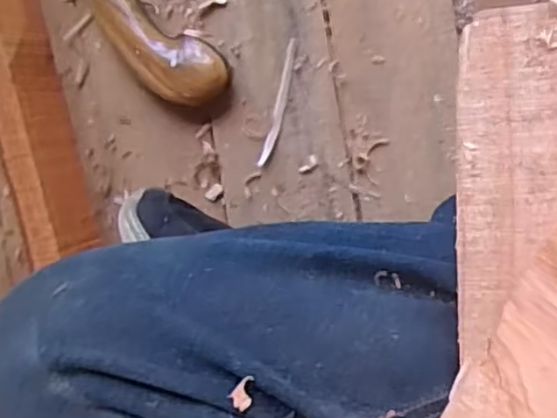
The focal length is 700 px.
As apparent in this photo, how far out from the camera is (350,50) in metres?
0.466

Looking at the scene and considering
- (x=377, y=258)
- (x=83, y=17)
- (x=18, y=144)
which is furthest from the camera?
(x=83, y=17)

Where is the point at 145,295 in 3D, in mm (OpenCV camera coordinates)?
(-50, 33, 279)

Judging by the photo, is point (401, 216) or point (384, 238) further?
point (401, 216)

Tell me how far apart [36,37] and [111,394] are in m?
0.282

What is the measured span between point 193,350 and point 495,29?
18.6cm

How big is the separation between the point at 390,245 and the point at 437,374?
0.217 feet

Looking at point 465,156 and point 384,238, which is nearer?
point 465,156

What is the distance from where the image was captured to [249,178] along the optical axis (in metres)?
0.492

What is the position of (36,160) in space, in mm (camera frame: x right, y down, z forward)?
(-142, -29, 443)

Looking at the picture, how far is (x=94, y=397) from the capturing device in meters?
0.259

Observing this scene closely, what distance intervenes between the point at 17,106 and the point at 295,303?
0.795 feet

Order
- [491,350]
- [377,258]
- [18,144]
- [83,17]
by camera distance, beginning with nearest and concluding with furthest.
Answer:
[491,350] → [377,258] → [18,144] → [83,17]

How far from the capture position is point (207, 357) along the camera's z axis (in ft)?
0.876

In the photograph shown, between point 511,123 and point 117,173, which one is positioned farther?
point 117,173

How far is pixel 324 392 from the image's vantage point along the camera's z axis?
0.885ft

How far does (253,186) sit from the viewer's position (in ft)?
1.612

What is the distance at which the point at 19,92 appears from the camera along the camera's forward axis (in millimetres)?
442

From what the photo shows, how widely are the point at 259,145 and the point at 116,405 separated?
0.848 feet

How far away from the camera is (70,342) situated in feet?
0.872

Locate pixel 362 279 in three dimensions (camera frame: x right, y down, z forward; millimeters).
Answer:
(38, 32, 312)

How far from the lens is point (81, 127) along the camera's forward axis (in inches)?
20.44

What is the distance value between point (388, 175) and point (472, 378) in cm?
21.6
